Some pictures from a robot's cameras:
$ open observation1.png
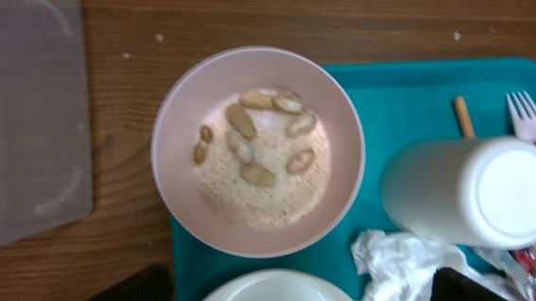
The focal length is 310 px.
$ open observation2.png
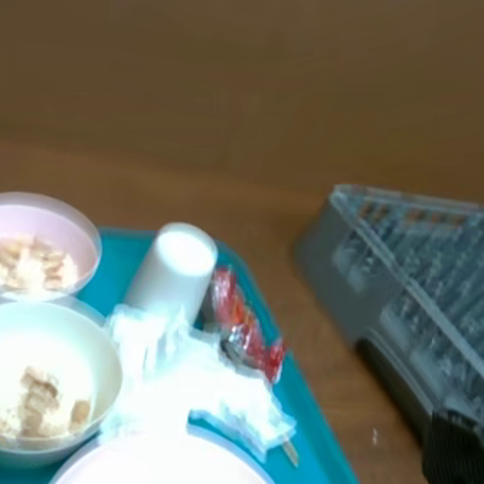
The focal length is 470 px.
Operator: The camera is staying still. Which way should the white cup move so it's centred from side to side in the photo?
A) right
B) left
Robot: A
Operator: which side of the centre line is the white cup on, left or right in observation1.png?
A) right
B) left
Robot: A
